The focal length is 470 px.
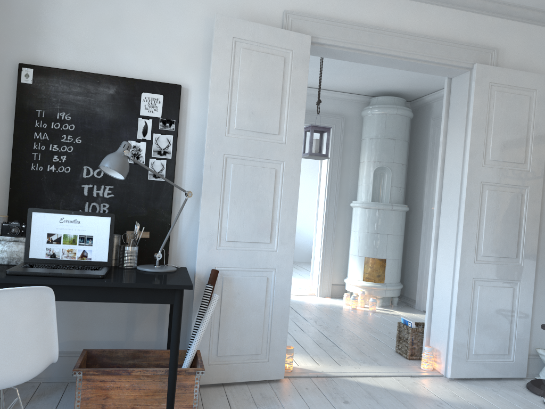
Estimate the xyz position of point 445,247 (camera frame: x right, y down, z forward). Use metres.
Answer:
(1.35, 0.27, 3.69)

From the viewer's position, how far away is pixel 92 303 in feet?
9.76

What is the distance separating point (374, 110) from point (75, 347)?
4.62 metres

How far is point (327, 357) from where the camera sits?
3.82 meters

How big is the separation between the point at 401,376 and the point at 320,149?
7.42ft

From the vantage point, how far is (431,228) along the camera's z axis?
597 centimetres

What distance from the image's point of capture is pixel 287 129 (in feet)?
10.3

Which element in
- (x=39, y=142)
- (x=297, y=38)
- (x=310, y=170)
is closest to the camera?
(x=39, y=142)

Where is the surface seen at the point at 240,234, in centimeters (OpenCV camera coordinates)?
(-21, 13, 304)

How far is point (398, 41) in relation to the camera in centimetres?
336

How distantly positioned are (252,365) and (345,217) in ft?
12.4

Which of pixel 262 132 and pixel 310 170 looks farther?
pixel 310 170

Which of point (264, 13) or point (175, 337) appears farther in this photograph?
point (264, 13)

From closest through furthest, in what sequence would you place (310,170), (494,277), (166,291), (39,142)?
(166,291)
(39,142)
(494,277)
(310,170)

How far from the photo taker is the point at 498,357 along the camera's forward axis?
3.59 meters

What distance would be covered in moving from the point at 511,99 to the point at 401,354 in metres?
2.24

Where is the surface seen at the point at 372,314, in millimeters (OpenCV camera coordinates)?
(1186, 1204, 5610)

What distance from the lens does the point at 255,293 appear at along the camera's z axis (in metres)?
3.10

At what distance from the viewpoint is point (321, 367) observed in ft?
11.6

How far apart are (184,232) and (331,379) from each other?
57.4 inches

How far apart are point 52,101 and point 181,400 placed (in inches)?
74.5

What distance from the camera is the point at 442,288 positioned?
12.1ft
